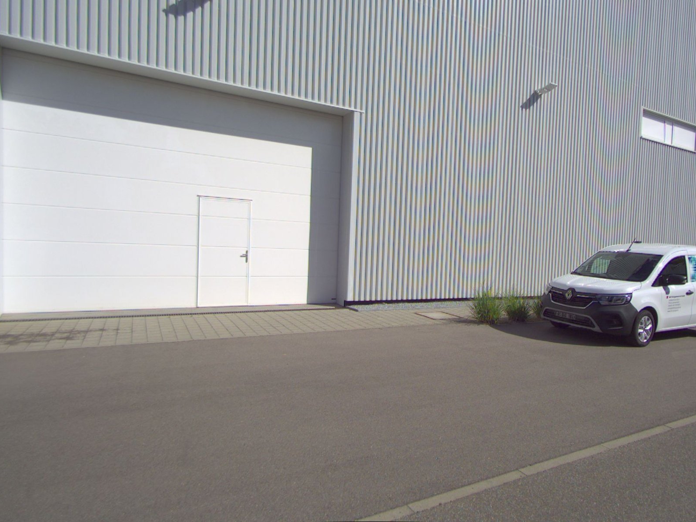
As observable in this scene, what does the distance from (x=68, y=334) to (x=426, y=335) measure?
17.8 feet

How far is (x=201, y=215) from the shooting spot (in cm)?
916

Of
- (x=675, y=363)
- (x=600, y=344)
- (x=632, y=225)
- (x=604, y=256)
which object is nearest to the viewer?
(x=675, y=363)

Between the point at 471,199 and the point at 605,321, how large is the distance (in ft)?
17.5

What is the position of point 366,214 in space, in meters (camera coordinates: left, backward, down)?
(-0.45, -10.14, -1.06)

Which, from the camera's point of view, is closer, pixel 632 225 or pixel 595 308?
pixel 595 308

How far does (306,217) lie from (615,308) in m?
6.59

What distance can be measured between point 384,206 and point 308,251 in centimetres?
210

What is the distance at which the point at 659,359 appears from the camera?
20.2 ft

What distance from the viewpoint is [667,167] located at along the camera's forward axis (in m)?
15.7

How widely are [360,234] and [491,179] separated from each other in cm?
443

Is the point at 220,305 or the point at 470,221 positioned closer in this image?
the point at 220,305

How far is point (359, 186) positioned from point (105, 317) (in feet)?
18.7

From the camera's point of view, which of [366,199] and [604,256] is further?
[366,199]

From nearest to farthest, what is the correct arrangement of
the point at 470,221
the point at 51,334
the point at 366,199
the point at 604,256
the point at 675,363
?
the point at 675,363 < the point at 51,334 < the point at 604,256 < the point at 366,199 < the point at 470,221

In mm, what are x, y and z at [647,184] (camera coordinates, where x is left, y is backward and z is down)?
(-11125, -15221, -2734)

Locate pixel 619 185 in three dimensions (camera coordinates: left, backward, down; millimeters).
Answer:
(-9528, -14448, -2553)

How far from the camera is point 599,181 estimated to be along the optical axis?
45.8 ft

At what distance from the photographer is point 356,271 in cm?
1010

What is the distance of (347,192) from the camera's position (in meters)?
9.94

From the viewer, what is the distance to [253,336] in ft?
22.5

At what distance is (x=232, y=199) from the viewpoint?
942 centimetres

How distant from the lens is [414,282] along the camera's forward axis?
10872 millimetres
